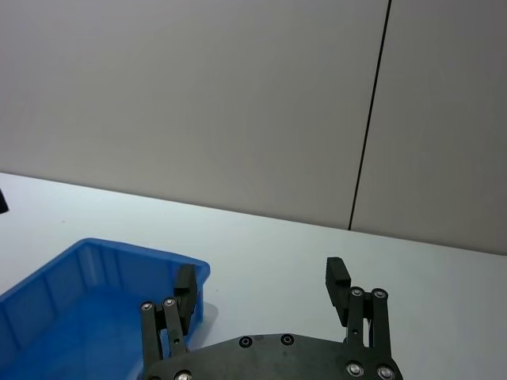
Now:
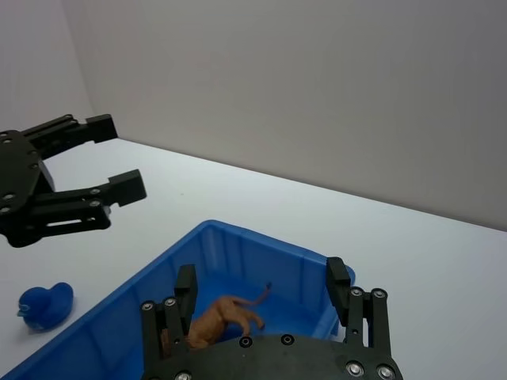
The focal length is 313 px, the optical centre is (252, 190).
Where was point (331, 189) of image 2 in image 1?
[210, 207]
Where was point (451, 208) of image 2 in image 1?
[302, 215]
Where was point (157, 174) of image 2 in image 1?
[36, 203]
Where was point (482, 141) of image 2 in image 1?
[314, 161]
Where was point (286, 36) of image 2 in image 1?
[160, 75]
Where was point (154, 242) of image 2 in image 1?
[30, 269]
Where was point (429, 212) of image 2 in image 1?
[287, 220]
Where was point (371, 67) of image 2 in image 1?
[230, 104]
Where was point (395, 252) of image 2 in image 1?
[257, 253]
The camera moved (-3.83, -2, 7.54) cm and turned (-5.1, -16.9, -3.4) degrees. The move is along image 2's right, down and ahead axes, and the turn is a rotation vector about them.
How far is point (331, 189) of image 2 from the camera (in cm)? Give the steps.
In image 1: (210, 207)
Lens distortion: small
With the camera's turn undone = (210, 207) rotated by (5.1, 16.9, 3.4) degrees = (303, 179)
Parallax in x = 303 - 331 = -28 px
Pixels from centre = 303 - 252 = 51 px
Depth = (focal length * move right - pixels from centre * move ahead) / parallax = (313 * (-3.83) - 51 * 7.54) / (-28) = (-1198.79 - 384.54) / (-28) = -1583.33 / (-28) = 56.5 cm
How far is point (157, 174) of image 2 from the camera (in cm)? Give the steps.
In image 1: (36, 203)
Lens distortion: small
With the camera's turn undone = (36, 203) rotated by (5.1, 16.9, 3.4) degrees = (152, 166)
Parallax in y = 166 - 174 = -8 px, too small to triangulate
Estimated depth ~ 62.9 cm
